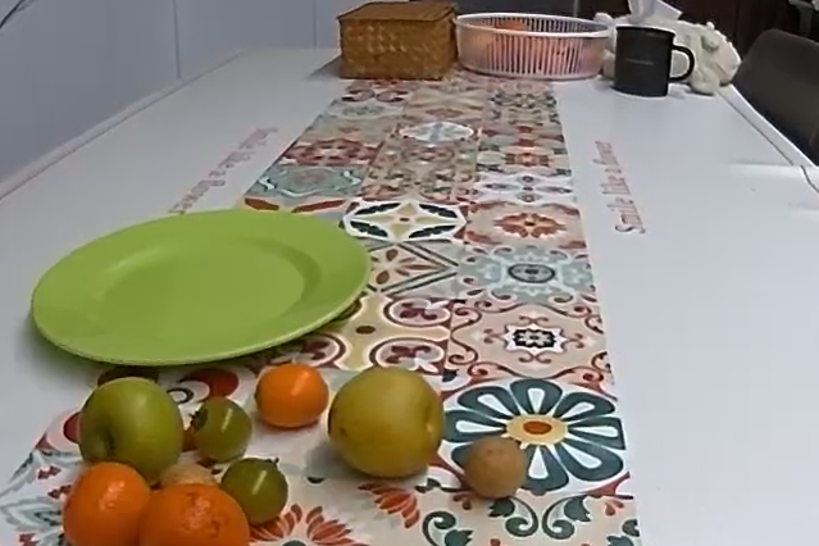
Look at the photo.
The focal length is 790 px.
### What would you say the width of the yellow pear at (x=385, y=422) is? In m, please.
0.050m

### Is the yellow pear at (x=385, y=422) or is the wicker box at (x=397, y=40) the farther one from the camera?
the wicker box

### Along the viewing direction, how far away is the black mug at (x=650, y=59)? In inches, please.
41.9in

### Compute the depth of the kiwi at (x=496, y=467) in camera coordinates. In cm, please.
32.8cm

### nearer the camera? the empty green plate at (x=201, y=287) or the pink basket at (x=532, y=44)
the empty green plate

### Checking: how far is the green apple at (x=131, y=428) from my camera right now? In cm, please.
31.4cm

